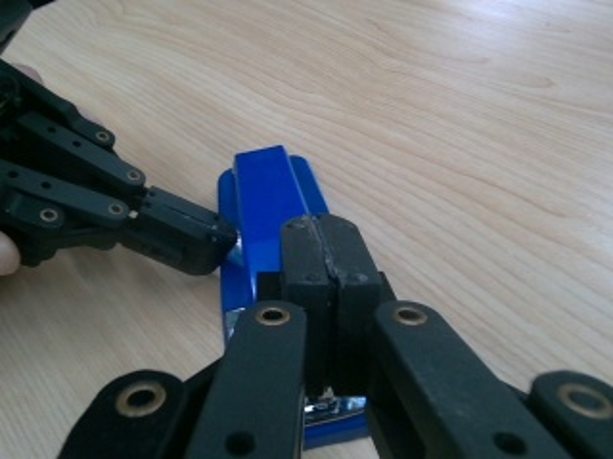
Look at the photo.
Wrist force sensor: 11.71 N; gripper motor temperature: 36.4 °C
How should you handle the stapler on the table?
Grip it gently by its sides and avoid pressing the top down, so it doesn't fire a staple.

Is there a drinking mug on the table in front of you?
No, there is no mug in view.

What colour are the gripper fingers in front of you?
Black

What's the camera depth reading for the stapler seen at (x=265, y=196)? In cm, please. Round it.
16 cm.

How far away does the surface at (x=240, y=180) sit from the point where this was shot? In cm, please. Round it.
17 cm.

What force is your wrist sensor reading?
The wrist force sensor reads 11.71 N.

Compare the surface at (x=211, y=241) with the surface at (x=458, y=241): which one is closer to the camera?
The surface at (x=211, y=241).

